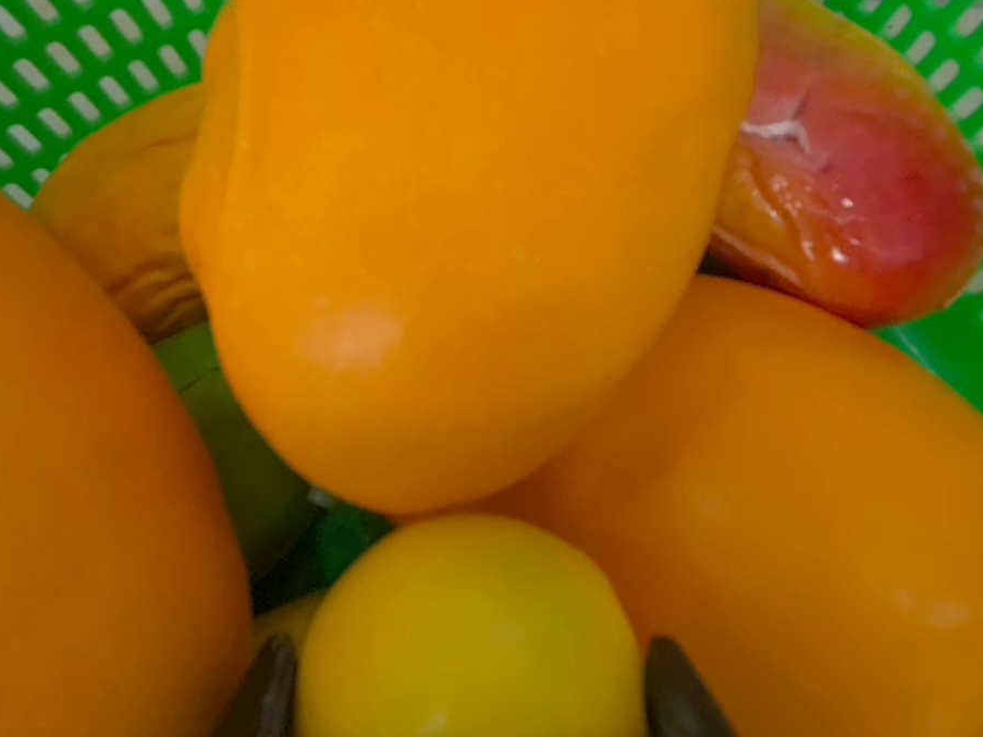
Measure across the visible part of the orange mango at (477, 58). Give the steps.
Actual span ~ 6.4 cm
Edges: (230, 9), (746, 112)
Span in pixels = sqrt((746 - 230)**2 + (112 - 9)**2) = 526 px
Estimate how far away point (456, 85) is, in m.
0.079
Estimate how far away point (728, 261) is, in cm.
14.0
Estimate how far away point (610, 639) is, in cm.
7.3
